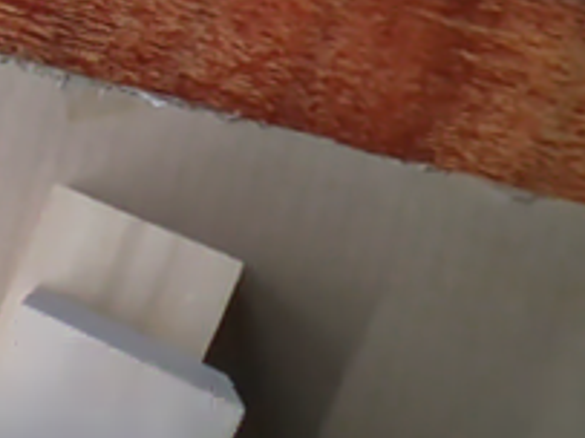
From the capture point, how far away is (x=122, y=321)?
36.3 cm

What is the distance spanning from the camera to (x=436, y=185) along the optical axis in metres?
0.44

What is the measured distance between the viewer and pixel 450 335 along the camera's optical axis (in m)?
0.44

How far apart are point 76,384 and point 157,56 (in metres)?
0.16

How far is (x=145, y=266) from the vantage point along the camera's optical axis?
0.36 metres

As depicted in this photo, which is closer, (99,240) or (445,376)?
(99,240)

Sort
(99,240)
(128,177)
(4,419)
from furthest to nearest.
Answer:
(128,177)
(99,240)
(4,419)

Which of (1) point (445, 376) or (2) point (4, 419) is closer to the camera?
(2) point (4, 419)

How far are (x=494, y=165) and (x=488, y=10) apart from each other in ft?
0.17

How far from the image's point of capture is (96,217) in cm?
36.2

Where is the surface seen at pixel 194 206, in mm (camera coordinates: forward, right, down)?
(427, -32, -4)

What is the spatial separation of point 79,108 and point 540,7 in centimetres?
15.4

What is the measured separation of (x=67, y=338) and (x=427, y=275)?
0.535ft

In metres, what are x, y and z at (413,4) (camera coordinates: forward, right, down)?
(0.439, 0.039, -0.071)

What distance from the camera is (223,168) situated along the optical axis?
0.43m

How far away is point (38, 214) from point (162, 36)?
0.07 metres

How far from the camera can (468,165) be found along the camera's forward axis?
0.44 m

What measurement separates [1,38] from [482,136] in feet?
0.53

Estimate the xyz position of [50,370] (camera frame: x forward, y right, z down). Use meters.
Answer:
(0.304, -0.057, 0.036)

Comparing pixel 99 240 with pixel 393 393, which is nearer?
pixel 99 240

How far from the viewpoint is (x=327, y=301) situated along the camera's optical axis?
432 millimetres

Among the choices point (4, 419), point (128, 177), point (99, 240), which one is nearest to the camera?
point (4, 419)

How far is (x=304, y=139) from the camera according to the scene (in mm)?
432
